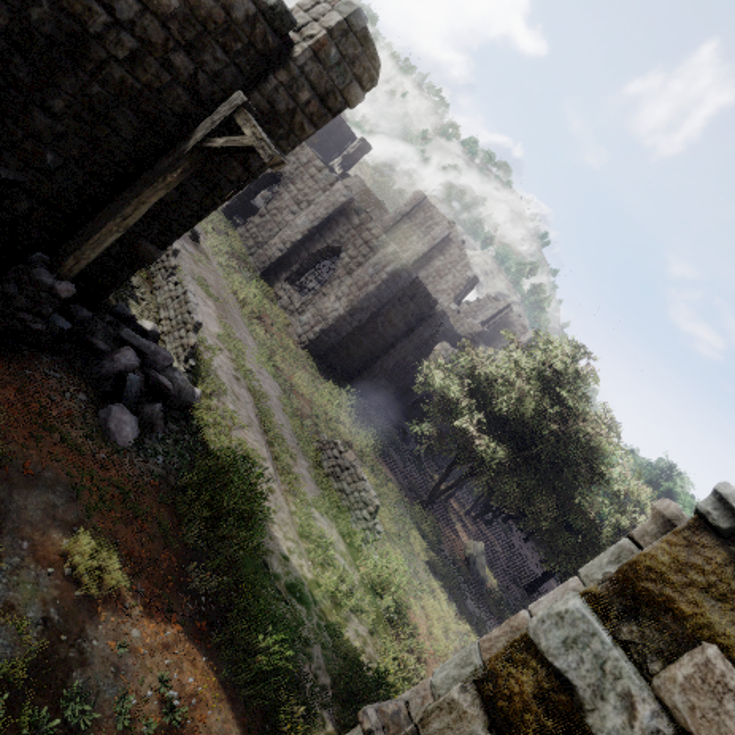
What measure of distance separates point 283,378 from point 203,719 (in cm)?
1160

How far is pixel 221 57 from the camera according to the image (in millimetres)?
7537

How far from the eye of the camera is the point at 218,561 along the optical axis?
8.08m

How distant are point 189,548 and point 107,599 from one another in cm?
180

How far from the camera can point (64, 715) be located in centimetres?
501

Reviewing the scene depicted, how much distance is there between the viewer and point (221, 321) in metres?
15.3

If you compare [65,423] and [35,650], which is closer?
[35,650]

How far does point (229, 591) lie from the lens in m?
8.05

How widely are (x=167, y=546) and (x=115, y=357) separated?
3.31m

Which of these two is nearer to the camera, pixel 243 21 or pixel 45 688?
pixel 45 688

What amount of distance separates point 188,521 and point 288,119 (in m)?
6.80

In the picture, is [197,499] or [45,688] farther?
[197,499]

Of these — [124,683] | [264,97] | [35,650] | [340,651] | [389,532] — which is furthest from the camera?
[389,532]

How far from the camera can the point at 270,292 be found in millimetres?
23347

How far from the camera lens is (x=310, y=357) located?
71.0 ft

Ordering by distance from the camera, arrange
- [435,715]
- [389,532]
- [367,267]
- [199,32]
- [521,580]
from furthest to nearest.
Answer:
1. [521,580]
2. [367,267]
3. [389,532]
4. [199,32]
5. [435,715]

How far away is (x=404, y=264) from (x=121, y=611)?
16666 millimetres

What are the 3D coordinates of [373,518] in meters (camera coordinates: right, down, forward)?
(0.19, 3.79, 13.55)

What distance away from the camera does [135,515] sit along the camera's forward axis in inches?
289

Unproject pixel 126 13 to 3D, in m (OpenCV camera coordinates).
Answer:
(-3.28, -4.84, 6.60)

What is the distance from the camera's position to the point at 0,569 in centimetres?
530

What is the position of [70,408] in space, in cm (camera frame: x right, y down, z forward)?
(-427, 54, 762)

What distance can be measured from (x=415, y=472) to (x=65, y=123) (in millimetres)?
21618
